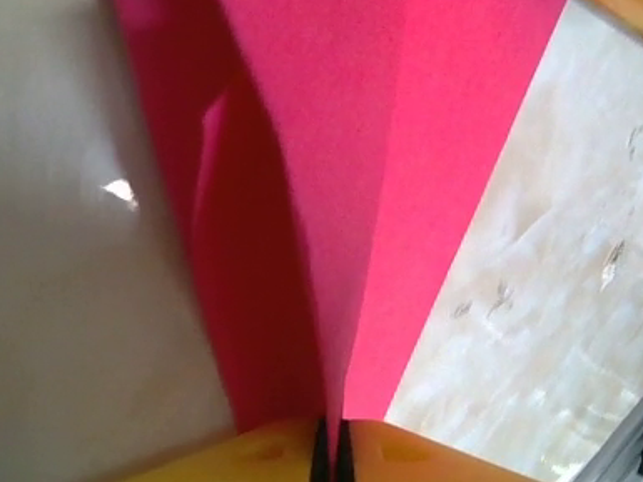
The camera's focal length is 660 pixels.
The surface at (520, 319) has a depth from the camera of 147 millimetres.
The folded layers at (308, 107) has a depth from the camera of 73 millimetres.
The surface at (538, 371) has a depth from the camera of 169 millimetres.
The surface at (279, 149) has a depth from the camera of 72 millimetres.
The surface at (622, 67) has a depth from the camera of 135 millimetres.
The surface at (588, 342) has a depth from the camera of 193 millimetres.
